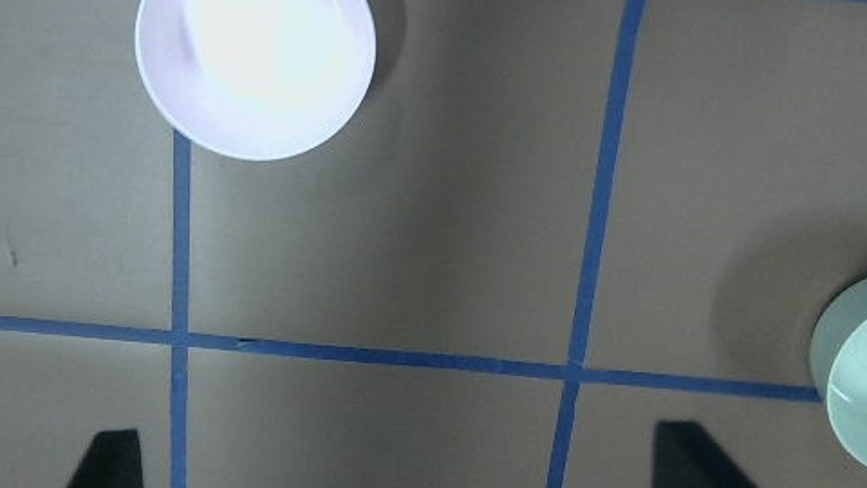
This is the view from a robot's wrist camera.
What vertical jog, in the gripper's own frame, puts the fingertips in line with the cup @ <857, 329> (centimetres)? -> Shift 7.6 centimetres down.
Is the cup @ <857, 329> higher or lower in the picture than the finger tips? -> The cup @ <857, 329> is higher in the picture.
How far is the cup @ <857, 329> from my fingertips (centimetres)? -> About 40.0 centimetres from the cup @ <857, 329>.
